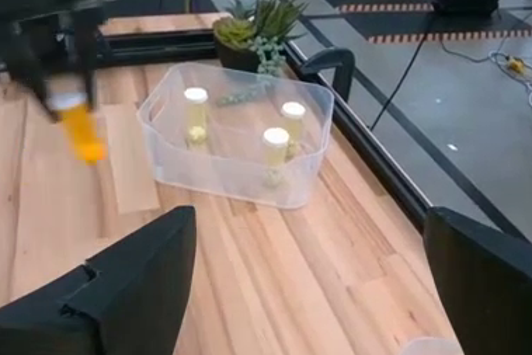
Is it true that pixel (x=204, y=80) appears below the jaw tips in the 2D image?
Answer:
No.
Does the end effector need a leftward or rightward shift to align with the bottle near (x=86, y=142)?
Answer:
The bottle near (x=86, y=142)? left.
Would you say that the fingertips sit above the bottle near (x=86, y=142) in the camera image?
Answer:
No.
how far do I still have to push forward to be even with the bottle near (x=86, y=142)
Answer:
Roughly 25.6 cm.
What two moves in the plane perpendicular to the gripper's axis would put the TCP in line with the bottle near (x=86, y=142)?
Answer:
The gripper should go 16.6 cm left and 7.4 cm down.
